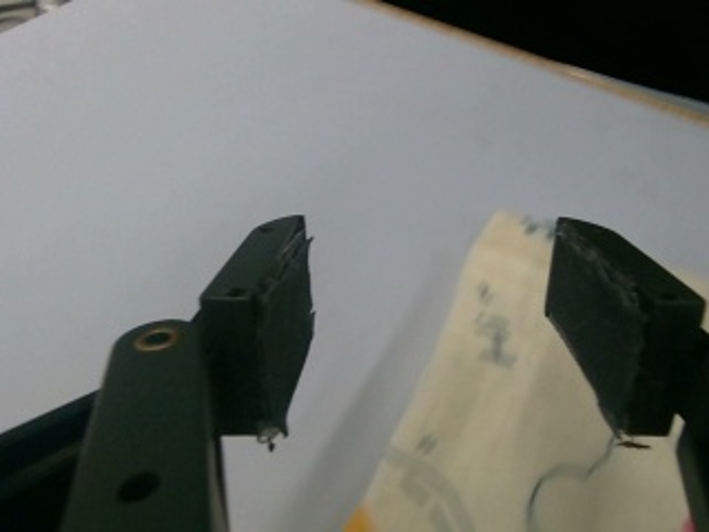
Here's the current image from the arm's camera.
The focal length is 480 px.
Tell me the distance from the camera to the spot at (570,431). -> Its depth is about 13.9 cm.
Tell me the distance from the camera to the spot at (410,284). -> Its depth is about 17.1 cm.
Tell me the distance from the camera to the spot at (639,380). -> Its depth is about 7.0 cm.
